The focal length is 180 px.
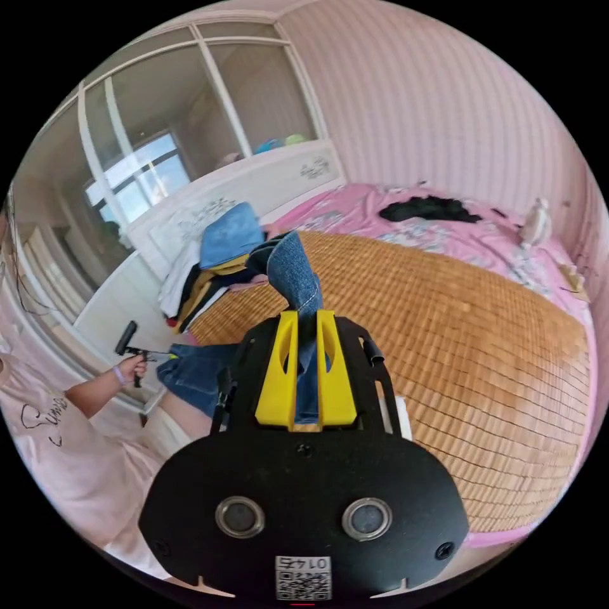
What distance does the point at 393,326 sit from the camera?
49.8 cm

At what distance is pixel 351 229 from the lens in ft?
3.066

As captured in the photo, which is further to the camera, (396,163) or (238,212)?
(396,163)

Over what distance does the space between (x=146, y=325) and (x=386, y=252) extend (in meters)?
1.638

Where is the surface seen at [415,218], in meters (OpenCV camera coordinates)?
(0.669, -0.561, 0.879)

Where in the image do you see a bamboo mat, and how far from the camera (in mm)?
(457, 329), 424 mm

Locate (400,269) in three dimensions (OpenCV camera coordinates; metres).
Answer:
(0.375, -0.162, 0.639)

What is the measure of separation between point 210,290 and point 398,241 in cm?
92.6

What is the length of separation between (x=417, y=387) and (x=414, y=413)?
0.065m

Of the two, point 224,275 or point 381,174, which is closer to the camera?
point 224,275

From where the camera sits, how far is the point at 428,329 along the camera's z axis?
458 millimetres

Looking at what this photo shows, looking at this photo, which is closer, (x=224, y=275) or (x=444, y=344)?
(x=444, y=344)

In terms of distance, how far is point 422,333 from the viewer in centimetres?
45.4

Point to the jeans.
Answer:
(293, 272)

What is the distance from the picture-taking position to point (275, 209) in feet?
4.134

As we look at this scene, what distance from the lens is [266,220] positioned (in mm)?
1220

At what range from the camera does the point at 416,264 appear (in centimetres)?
63.5

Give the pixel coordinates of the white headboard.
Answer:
(254, 183)

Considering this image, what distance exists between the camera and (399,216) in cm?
89.3

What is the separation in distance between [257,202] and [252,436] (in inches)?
56.04

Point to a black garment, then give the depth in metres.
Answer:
(431, 208), 0.846 metres
